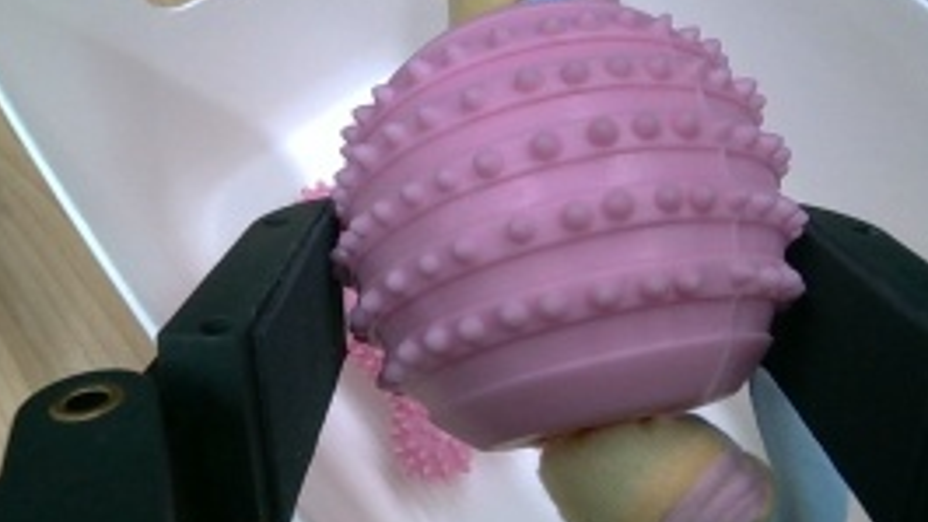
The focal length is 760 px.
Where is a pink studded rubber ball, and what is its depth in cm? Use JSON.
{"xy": [572, 222], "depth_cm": 7.6}
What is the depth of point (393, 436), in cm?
27.0
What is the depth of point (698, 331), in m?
0.079
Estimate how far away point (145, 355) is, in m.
0.286
